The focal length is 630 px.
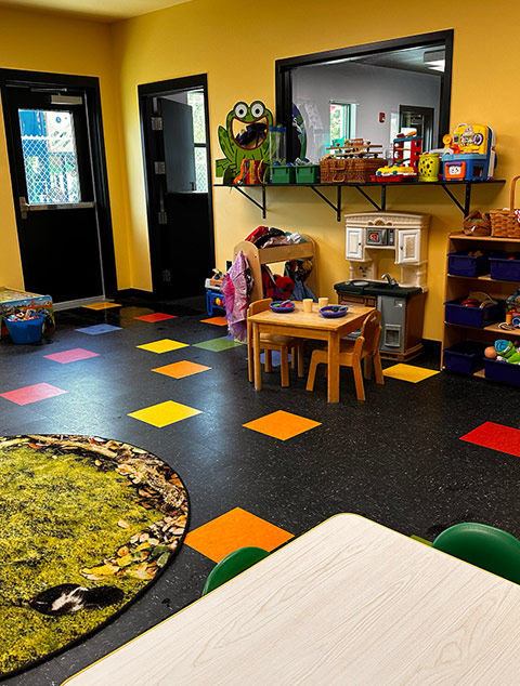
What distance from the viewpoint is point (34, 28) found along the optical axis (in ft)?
20.0

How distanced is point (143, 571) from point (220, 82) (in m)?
4.70

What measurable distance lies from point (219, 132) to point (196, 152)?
1.79 meters

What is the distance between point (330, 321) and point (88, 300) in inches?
158

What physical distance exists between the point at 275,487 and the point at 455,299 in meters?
2.17

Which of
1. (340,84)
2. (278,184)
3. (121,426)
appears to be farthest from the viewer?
(340,84)

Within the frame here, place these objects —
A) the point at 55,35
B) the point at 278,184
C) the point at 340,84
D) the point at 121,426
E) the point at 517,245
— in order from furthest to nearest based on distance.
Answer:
the point at 340,84
the point at 55,35
the point at 278,184
the point at 517,245
the point at 121,426

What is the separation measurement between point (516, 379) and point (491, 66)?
6.63ft

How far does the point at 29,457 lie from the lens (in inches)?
125

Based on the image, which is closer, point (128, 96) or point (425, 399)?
point (425, 399)

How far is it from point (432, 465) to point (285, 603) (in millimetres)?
2064

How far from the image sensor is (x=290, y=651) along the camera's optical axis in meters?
1.00

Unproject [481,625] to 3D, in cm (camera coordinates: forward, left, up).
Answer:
(105, -37, -47)

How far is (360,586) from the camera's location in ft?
3.78

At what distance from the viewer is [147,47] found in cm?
632

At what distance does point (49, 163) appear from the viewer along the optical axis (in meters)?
6.54

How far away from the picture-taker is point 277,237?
507 cm

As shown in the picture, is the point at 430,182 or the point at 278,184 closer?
the point at 430,182

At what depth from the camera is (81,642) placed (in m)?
1.95

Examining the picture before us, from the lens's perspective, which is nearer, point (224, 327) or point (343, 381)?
point (343, 381)

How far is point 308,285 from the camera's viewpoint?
17.8 feet

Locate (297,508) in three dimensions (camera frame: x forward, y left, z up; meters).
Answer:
(2.67, -0.16, -0.70)

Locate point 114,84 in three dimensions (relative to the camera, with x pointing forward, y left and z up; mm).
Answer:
(6820, 1574, 2791)
